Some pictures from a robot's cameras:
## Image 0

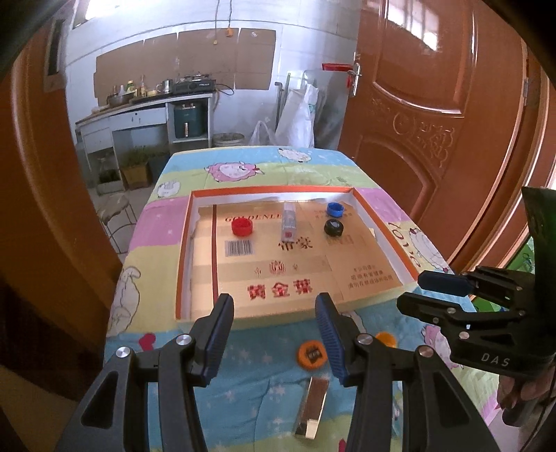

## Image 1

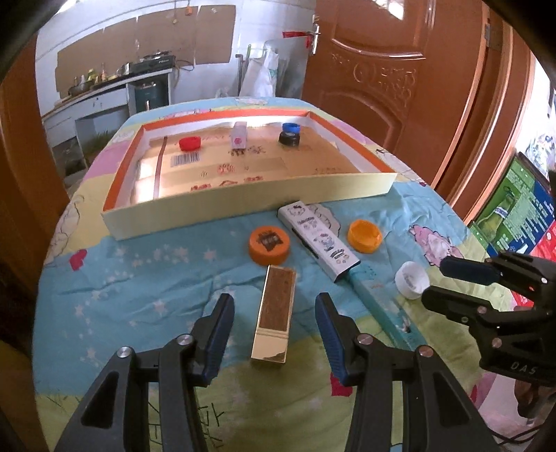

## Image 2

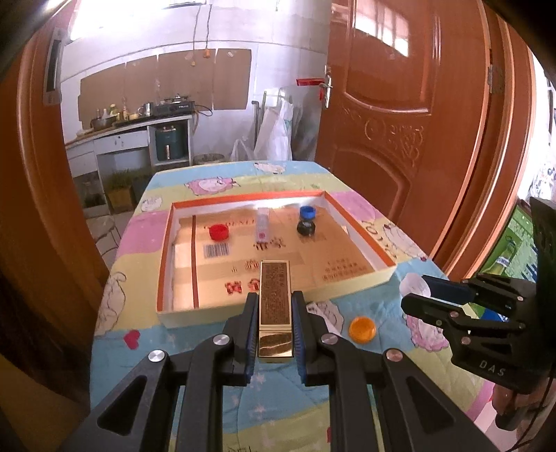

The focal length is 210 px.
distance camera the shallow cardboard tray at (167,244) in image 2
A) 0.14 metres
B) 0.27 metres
B) 0.27 metres
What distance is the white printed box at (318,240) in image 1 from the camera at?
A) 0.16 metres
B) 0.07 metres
A) 0.16 metres
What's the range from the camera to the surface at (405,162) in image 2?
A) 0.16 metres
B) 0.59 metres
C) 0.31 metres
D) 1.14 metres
B) 0.59 metres
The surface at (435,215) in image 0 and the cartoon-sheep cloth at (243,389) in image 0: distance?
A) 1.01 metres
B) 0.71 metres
B) 0.71 metres
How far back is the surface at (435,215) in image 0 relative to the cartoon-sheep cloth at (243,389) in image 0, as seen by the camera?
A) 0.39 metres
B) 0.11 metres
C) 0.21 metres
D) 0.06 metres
A) 0.39 metres
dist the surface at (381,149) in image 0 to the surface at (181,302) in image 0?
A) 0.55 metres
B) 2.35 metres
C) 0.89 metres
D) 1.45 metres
C) 0.89 metres
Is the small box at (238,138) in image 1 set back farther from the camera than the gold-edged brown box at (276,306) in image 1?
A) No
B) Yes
B) Yes
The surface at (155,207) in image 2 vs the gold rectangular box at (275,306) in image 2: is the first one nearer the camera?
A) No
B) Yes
A) No
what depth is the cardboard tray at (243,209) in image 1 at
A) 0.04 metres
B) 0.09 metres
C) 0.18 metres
C) 0.18 metres
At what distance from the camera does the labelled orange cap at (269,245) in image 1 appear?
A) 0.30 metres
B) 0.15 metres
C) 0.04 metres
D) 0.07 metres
B) 0.15 metres
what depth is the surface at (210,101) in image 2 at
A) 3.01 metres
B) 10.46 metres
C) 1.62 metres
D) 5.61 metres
C) 1.62 metres
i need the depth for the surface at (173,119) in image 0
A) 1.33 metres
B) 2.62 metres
A) 1.33 metres
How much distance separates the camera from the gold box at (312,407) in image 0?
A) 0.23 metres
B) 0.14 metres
B) 0.14 metres
